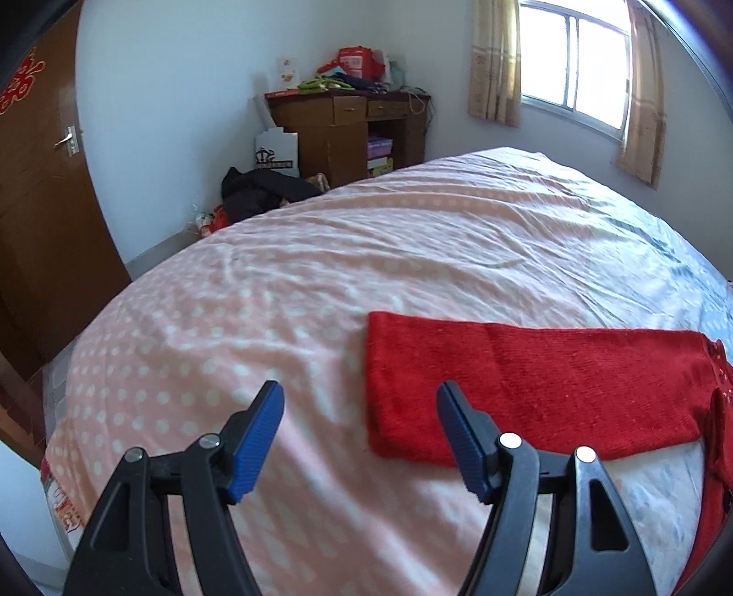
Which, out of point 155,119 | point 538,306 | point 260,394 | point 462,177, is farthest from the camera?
point 155,119

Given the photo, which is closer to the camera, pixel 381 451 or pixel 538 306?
pixel 381 451

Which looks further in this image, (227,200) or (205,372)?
(227,200)

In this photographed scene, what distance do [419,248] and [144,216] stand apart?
1666 mm

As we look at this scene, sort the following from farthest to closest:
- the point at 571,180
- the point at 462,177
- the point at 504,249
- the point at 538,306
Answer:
the point at 571,180 > the point at 462,177 > the point at 504,249 > the point at 538,306

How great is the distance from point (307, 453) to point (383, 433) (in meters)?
0.037

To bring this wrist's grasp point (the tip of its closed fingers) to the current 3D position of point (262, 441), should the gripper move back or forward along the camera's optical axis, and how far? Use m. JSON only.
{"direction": "back", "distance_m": 0.043}

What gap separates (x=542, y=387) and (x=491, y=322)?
2.42 inches

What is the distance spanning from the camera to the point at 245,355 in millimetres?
156

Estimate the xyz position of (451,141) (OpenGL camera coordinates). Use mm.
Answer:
(746, 1355, -1832)

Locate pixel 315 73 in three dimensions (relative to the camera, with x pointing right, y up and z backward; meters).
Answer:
(-0.297, 1.692, -1.429)

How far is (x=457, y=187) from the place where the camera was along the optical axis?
365mm

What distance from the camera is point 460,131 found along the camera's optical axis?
173.5cm

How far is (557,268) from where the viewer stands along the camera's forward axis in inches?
9.94

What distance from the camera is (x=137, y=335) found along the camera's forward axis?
0.541 feet

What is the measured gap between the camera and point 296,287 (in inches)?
8.02

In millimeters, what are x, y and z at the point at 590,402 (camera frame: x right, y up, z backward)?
(157, -60, -134)

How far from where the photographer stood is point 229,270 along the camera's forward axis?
8.75 inches

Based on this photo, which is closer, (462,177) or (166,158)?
(462,177)

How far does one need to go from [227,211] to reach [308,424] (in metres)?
1.555

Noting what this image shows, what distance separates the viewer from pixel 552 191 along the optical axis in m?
0.461

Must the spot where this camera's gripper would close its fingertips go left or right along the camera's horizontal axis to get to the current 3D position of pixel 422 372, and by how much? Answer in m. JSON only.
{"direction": "right", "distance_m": 0.035}

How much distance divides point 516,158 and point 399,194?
2.540 ft

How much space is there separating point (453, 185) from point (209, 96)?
5.387 feet

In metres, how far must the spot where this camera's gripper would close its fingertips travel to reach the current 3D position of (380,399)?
0.013

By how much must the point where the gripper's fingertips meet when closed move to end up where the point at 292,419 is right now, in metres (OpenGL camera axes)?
(-0.032, -0.018, -0.001)

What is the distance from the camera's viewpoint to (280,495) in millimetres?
105
